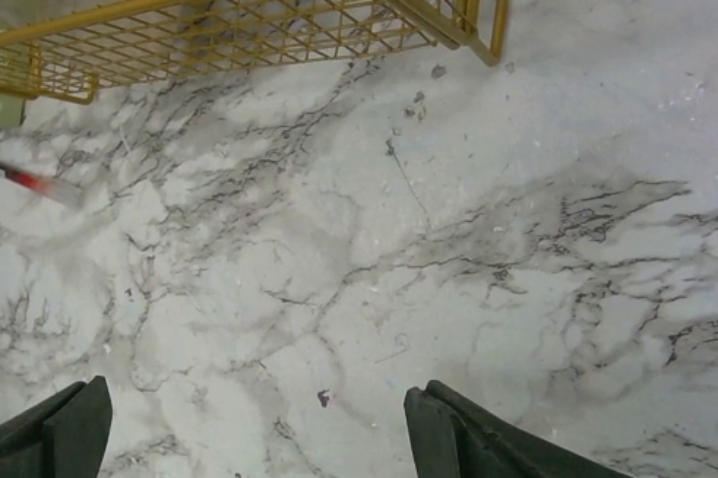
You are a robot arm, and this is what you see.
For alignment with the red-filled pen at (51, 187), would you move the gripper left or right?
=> left
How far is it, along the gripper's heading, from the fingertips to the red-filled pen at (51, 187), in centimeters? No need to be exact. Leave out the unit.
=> 24
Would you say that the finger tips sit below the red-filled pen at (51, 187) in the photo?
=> yes
